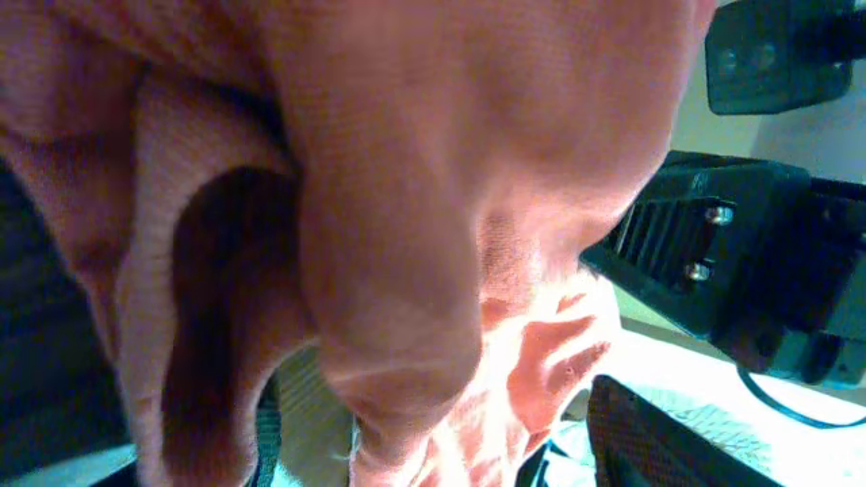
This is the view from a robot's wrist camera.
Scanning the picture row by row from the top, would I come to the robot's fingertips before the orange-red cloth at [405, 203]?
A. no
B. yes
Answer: A
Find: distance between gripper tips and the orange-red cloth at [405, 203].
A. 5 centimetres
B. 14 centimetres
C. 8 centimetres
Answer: A
